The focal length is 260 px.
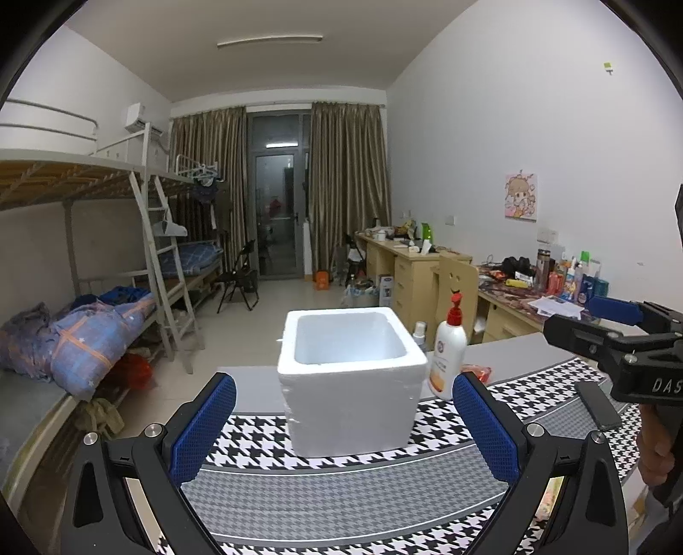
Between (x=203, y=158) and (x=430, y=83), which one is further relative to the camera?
(x=203, y=158)

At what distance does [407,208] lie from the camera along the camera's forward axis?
3152 mm

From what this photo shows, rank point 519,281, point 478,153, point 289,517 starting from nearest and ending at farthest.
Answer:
point 289,517, point 519,281, point 478,153

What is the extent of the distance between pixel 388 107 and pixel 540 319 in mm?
3895

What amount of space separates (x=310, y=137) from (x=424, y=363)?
12.746 feet

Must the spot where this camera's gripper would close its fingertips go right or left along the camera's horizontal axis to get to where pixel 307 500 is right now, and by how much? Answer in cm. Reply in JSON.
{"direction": "left", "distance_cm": 4.6}

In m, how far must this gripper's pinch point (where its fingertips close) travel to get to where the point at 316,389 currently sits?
0.167

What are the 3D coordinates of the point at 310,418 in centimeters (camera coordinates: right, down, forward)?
(-4.0, 14.7, 29.5)

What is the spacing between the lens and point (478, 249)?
6.128 feet

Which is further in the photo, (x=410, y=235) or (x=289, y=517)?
(x=410, y=235)

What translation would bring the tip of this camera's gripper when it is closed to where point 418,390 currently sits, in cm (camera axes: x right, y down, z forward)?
(9.3, 8.0, 17.0)

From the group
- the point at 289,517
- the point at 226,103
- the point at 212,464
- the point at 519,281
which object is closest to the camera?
the point at 289,517

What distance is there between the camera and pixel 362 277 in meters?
2.962

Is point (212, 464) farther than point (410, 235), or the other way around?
point (410, 235)

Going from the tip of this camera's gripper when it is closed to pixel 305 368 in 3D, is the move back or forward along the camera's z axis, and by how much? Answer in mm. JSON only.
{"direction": "forward", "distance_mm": 150}

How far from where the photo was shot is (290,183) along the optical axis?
141.64 inches

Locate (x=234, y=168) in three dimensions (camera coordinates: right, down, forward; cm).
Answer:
(-154.6, -181.9, 318.2)

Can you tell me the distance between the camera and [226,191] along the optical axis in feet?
10.227

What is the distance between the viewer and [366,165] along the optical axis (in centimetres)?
352.6

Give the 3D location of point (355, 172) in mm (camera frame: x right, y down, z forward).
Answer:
(170, -1816, 3523)

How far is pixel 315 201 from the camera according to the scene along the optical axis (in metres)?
3.569

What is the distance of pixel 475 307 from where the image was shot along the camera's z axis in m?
1.127

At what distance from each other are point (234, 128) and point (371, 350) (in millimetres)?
3906

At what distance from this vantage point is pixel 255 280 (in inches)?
135.32

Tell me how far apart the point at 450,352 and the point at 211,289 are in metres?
3.387

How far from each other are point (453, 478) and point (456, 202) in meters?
2.286

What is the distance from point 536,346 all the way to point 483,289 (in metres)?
0.547
